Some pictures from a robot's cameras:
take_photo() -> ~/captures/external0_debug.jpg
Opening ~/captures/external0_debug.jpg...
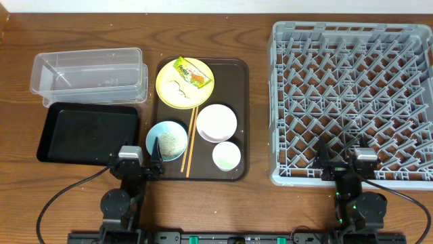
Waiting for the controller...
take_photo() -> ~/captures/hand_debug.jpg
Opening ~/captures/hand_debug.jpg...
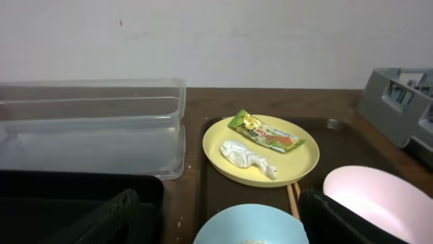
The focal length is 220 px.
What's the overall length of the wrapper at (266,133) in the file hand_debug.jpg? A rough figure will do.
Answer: 12 cm
